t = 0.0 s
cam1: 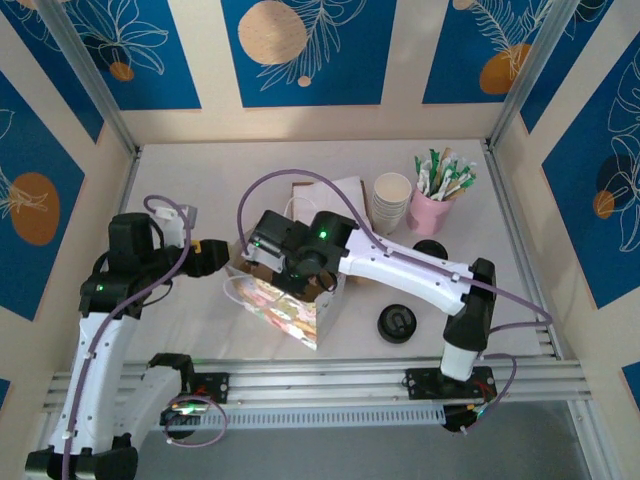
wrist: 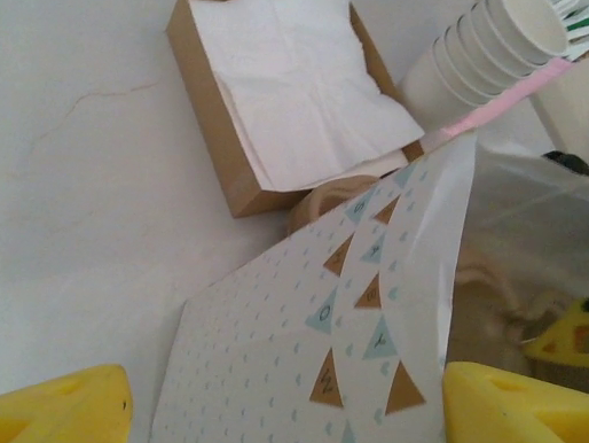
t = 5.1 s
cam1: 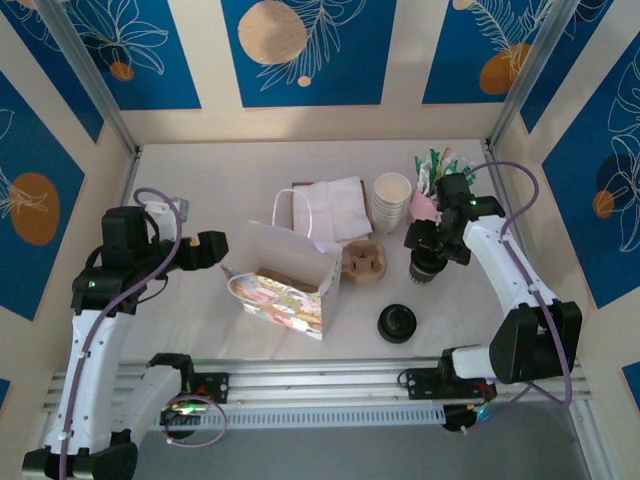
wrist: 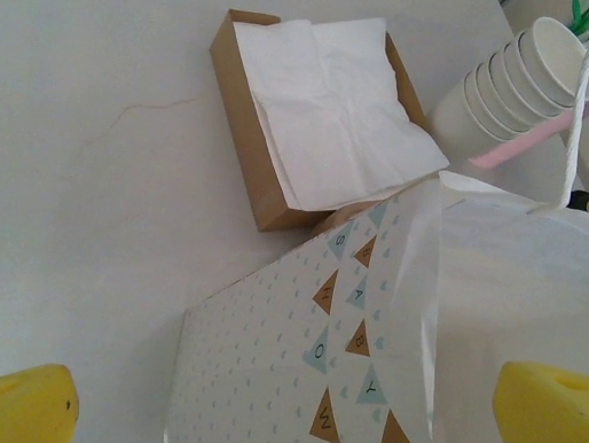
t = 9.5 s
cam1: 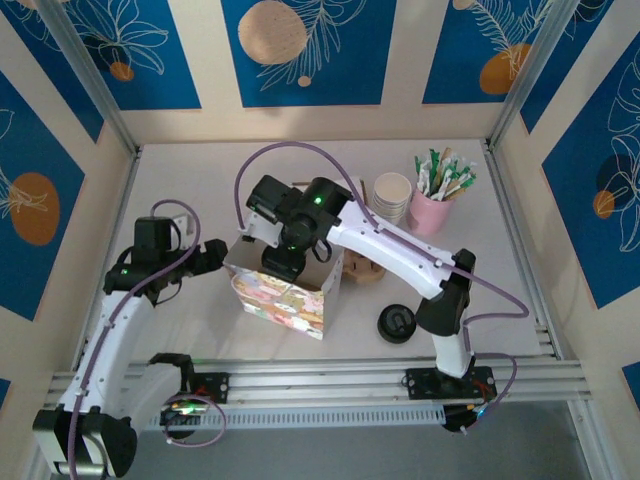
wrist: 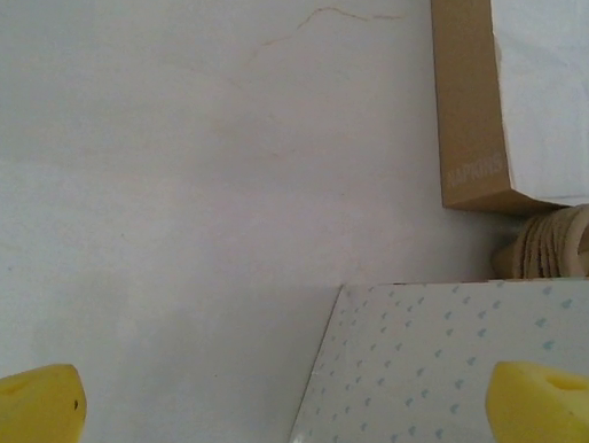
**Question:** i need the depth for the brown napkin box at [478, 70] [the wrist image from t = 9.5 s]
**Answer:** 11.7 inches

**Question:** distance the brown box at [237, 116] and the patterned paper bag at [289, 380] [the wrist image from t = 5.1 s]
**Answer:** 11.9 inches

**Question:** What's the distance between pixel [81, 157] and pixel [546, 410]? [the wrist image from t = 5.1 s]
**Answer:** 14.3 inches

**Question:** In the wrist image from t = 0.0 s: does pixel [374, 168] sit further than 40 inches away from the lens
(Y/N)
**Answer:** N

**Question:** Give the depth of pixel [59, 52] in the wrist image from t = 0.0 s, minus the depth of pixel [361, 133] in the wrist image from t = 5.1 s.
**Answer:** -3.8 inches

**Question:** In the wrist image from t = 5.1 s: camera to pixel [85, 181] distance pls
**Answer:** 13.9 inches

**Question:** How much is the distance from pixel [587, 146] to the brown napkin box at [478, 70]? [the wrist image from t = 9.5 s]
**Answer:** 4.3 inches

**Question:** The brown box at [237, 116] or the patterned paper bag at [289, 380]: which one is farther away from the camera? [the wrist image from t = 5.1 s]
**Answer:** The brown box

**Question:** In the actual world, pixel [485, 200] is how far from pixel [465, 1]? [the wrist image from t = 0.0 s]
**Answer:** 29.5 inches

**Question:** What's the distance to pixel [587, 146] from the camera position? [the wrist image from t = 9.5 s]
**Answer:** 13.1 inches

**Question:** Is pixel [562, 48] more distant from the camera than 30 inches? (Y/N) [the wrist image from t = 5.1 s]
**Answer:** N

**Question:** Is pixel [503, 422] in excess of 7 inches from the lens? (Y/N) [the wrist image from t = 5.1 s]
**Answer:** N

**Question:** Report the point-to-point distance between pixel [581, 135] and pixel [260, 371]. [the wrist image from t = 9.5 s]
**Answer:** 11.1 inches

